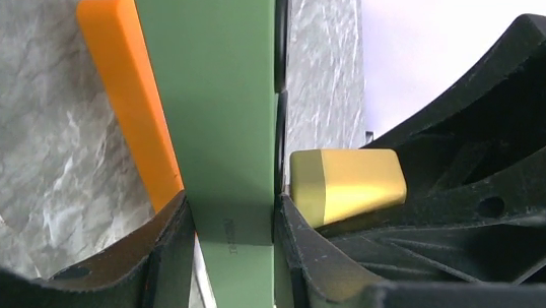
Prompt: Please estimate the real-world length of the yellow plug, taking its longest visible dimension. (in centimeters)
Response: 4.6 cm

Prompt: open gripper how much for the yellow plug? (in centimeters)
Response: 2.8 cm

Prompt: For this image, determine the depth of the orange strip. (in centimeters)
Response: 19.2 cm

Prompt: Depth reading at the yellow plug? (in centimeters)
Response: 15.7 cm

